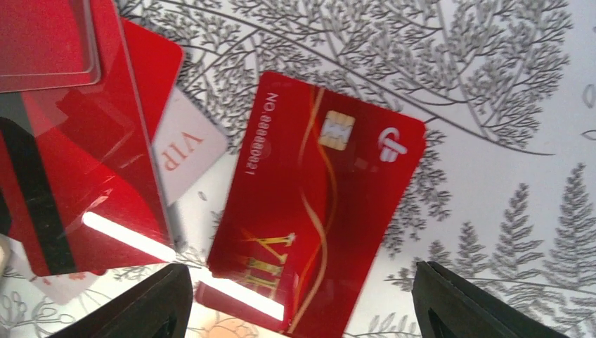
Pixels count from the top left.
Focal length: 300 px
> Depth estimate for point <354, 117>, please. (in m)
Somewhere near 0.095 metres.
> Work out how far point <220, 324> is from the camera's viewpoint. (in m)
0.113 metres from the camera.
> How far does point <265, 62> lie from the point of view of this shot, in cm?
Roughly 9.3 centimetres.
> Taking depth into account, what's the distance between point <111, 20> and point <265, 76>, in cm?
Roughly 4.9 centimetres in a straight line.
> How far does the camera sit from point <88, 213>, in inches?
Depth: 4.0 inches.
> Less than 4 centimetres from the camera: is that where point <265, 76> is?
no
